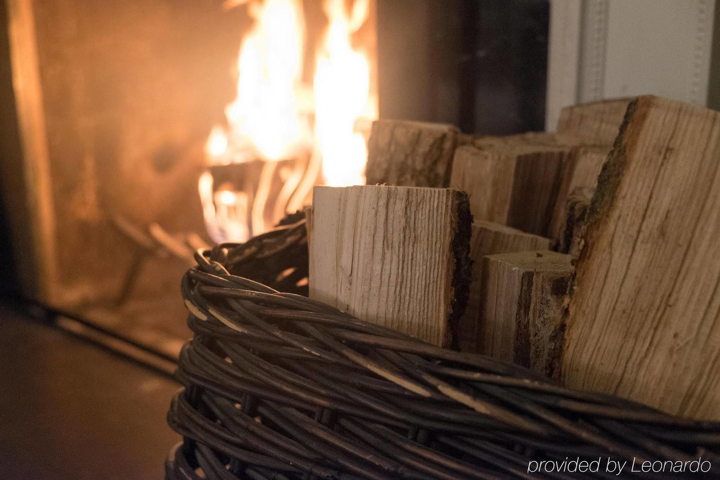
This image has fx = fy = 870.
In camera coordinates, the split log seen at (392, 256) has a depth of 0.57 m.
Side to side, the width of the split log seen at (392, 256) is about 0.10 m.
